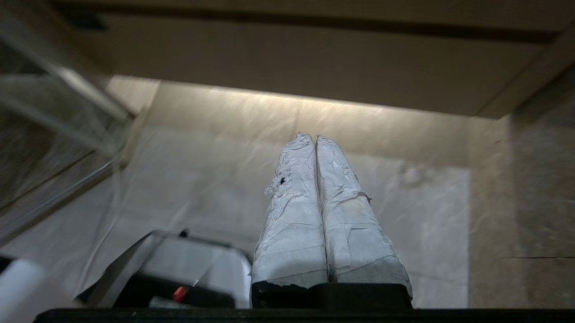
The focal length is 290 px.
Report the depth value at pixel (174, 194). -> Roughly 98 cm.
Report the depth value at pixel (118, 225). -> Roughly 97 cm.
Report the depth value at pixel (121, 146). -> Roughly 103 cm.
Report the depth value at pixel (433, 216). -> Roughly 85 cm.
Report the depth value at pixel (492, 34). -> Roughly 49 cm.
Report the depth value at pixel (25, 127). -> Roughly 112 cm.
